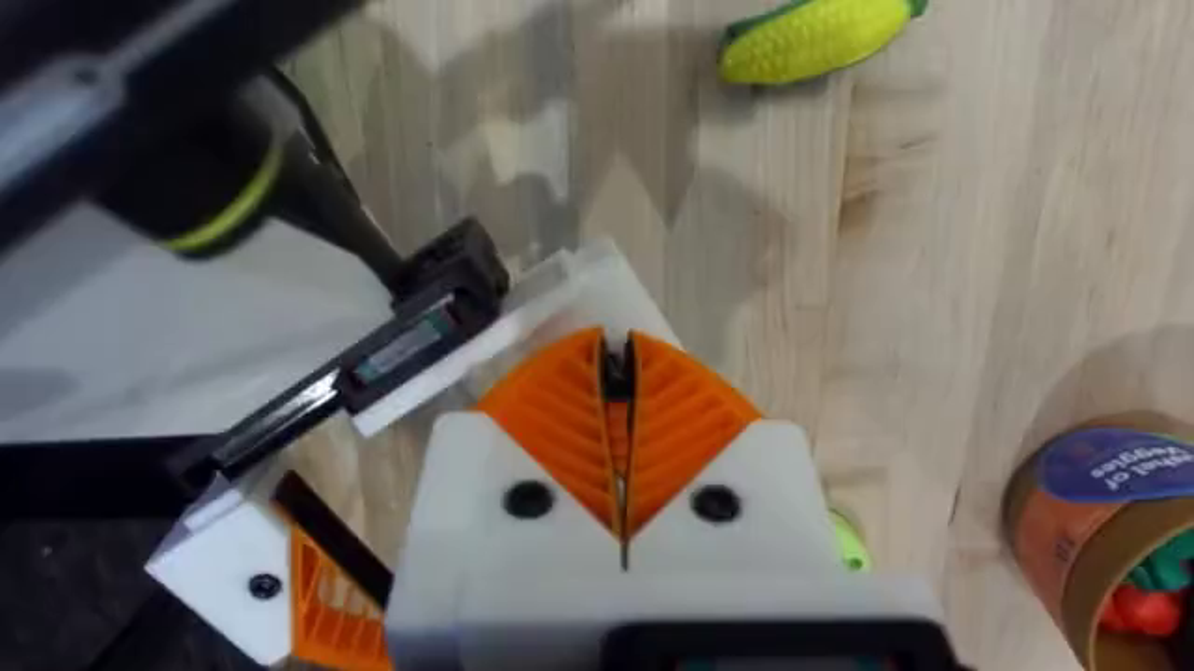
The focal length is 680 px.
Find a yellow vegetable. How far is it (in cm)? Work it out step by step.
Position in the image: (819, 38)
Opposite edges: (719, 42), (890, 42)
Size in pixels = 890 - 719 = 171 px
Physical size ~ 7.5 cm
Depth = focal length * physical size / size in pixels = 680 * 7.5 / 171 = 29.8 cm
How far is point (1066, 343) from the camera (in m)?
0.383
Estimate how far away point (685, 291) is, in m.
0.371
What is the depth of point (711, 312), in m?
0.375
